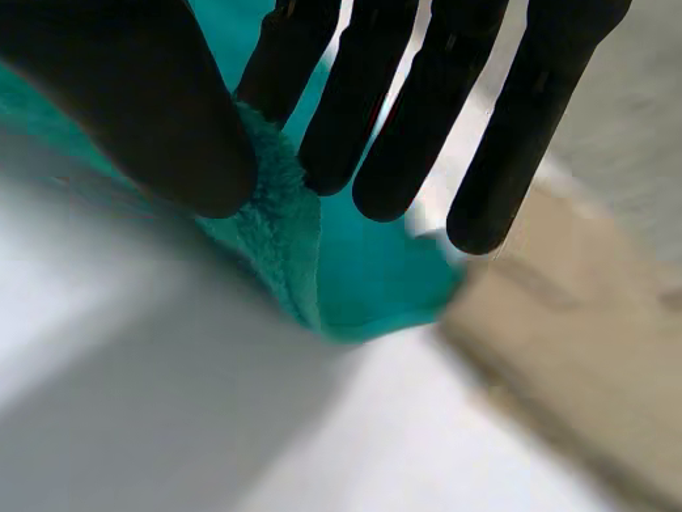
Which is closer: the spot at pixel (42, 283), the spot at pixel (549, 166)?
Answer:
the spot at pixel (42, 283)
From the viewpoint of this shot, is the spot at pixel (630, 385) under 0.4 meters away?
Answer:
yes
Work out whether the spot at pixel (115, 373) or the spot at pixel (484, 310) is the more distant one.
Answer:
the spot at pixel (484, 310)
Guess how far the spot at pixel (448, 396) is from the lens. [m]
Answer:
approximately 0.254 meters
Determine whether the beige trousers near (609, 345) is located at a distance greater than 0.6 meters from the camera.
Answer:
no
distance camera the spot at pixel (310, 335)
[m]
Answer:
approximately 0.220 meters
